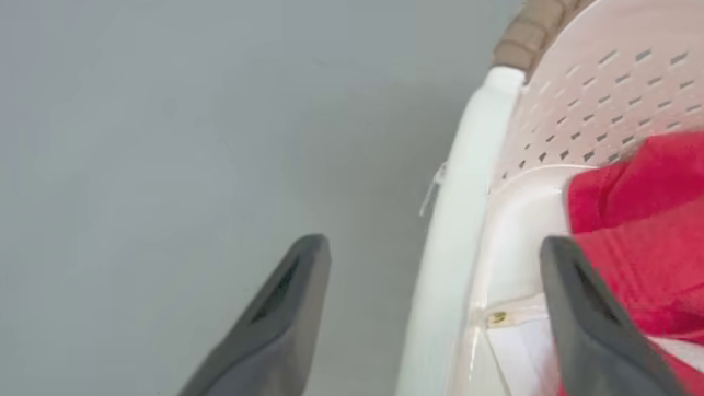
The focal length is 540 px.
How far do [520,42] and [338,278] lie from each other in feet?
0.518

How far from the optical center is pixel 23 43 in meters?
0.271

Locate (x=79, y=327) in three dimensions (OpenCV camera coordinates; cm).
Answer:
(-11.8, 5.7, 24.4)

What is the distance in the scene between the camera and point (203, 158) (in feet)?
0.855

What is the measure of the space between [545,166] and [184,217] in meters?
0.163

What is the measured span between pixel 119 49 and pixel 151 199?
0.075 metres

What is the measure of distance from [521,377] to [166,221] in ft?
0.567

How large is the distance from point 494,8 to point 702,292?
0.572 feet

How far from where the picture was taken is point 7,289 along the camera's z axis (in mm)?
247

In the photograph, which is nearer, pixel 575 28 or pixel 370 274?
pixel 575 28

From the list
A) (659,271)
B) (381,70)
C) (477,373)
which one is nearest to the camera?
(659,271)

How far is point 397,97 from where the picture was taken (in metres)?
0.267

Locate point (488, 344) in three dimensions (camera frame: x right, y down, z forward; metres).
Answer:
(0.060, 0.064, 0.229)

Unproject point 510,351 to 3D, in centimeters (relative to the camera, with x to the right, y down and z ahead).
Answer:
(6.9, 6.7, 22.4)

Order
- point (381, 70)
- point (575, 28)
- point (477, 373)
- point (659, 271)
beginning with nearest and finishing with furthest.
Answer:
point (575, 28), point (659, 271), point (477, 373), point (381, 70)

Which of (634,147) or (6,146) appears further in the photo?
(6,146)

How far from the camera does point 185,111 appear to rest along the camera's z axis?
0.265 m

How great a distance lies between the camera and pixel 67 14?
275mm

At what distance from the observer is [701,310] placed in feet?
0.591

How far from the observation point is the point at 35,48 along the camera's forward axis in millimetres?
271

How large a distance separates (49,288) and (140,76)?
0.344 feet

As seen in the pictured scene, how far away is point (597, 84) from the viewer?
0.173m

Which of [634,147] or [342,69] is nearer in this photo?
[634,147]
